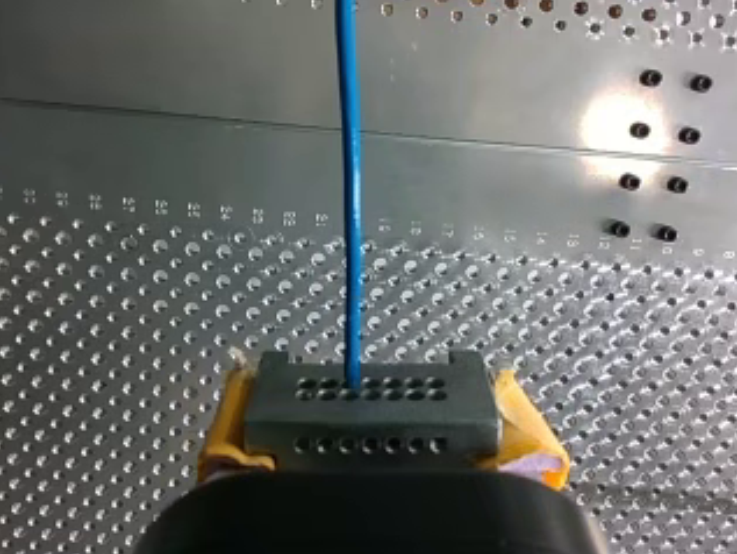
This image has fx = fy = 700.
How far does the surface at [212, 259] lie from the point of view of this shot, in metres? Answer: 0.445 m.
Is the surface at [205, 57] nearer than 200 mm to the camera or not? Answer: No.
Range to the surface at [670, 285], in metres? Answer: 0.455 m.
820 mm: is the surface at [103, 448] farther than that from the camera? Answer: No.
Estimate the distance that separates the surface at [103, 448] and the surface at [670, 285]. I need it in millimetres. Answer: 395 mm.
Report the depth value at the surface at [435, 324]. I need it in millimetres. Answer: 462 mm.
